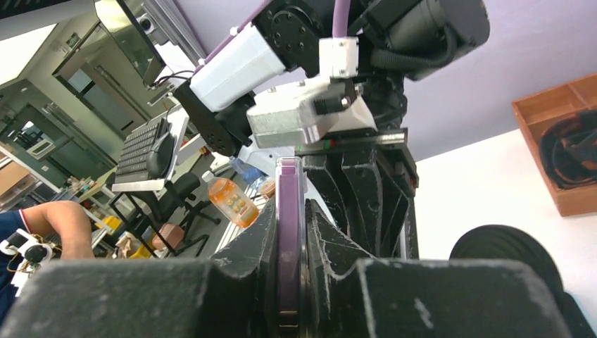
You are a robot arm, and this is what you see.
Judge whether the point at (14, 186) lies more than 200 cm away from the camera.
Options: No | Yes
Yes

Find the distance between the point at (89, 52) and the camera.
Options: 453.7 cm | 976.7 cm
453.7 cm

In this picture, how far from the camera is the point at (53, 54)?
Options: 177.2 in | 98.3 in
177.2 in

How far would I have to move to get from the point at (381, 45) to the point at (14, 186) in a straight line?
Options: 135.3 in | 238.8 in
135.3 in

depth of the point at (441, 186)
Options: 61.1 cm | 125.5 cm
61.1 cm

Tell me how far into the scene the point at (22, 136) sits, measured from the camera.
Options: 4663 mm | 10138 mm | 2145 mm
4663 mm

